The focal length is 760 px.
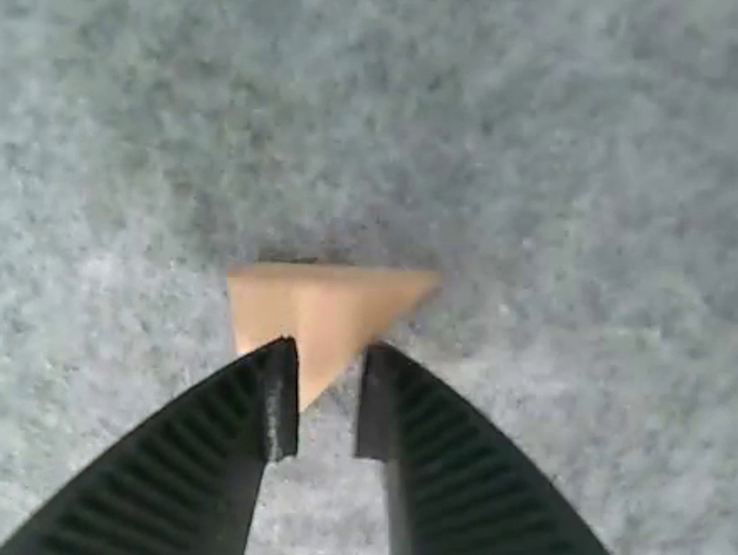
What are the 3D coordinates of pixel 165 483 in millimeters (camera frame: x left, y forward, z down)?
(25, 93, 25)

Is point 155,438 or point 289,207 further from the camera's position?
point 289,207

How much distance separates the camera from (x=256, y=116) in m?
0.118

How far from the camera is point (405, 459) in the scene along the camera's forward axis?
0.098 meters

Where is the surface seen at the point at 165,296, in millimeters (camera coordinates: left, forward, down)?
(36, 134, 3)

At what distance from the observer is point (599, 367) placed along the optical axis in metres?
0.128

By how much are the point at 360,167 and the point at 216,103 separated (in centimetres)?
2.5

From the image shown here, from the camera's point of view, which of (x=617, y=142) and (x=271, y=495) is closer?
(x=617, y=142)

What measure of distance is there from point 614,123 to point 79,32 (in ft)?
0.271

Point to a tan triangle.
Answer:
[332, 303]

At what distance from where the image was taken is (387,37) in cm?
11.1

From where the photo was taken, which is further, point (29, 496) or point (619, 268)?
point (29, 496)

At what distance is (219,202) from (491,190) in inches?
1.74

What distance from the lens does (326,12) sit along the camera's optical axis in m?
0.111

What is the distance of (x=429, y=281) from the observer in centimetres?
12.4

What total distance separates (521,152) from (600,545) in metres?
0.055

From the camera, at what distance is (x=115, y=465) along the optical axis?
0.094 meters

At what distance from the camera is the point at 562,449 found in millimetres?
136
